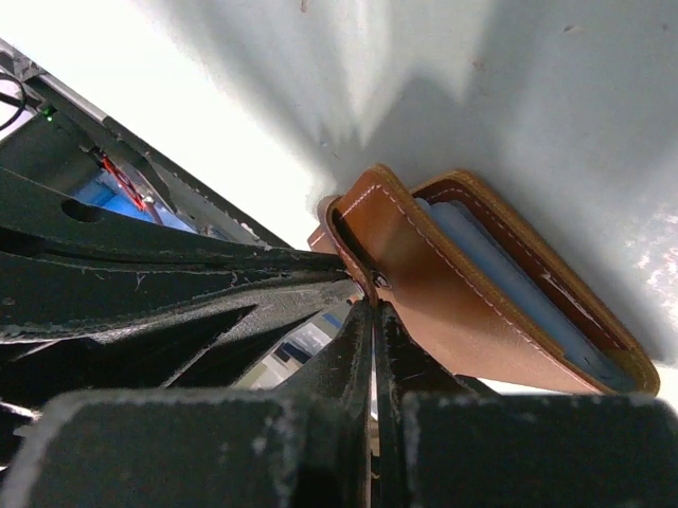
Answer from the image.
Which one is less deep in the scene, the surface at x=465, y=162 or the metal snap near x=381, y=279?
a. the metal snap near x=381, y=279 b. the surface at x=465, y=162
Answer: b. the surface at x=465, y=162
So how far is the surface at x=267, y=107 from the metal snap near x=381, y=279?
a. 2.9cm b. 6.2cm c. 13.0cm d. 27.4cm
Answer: b. 6.2cm
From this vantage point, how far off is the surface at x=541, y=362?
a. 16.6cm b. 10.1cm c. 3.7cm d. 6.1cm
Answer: b. 10.1cm
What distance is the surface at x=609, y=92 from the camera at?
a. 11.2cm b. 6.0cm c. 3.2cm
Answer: b. 6.0cm
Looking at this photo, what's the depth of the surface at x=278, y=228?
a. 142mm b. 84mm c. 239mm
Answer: c. 239mm
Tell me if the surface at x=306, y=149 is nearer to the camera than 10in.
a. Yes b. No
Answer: a. Yes
